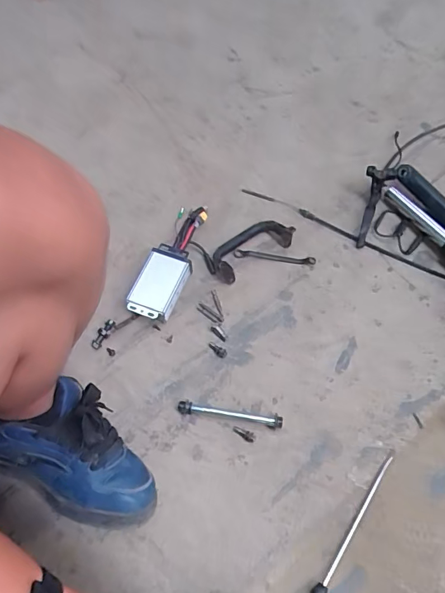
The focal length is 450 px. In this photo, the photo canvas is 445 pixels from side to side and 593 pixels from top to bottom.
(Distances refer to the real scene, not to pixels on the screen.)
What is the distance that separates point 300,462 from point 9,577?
1.312 ft

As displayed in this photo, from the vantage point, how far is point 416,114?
35.82 inches

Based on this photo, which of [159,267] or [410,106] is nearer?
[159,267]

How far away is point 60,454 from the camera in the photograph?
1.711 ft

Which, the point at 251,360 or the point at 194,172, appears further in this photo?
the point at 194,172

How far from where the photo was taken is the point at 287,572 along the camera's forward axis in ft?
1.84

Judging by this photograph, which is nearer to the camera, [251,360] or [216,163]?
[251,360]

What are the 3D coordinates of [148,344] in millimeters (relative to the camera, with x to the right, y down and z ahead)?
(-114, 74, 693)

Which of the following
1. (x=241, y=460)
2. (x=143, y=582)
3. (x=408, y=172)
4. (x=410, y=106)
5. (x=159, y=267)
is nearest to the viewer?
(x=143, y=582)

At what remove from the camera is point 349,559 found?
1.870 ft

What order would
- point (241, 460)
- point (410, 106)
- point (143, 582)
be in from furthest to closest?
point (410, 106)
point (241, 460)
point (143, 582)

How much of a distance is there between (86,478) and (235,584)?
0.23 meters

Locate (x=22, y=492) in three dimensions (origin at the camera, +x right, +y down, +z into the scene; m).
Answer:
(-0.266, 0.261, 0.593)

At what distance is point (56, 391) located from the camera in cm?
52.4

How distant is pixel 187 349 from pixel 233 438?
148 millimetres

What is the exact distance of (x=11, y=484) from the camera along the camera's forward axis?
1.937 ft

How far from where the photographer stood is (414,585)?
55.9 cm

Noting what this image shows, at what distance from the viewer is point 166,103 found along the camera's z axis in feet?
2.97

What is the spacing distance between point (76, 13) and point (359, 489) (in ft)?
3.74

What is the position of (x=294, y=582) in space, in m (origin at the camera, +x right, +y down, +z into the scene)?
(0.089, 0.356, 0.555)

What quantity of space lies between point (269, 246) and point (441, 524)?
480mm

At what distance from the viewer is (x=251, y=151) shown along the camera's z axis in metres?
0.88

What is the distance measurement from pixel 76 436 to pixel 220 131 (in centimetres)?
64.4
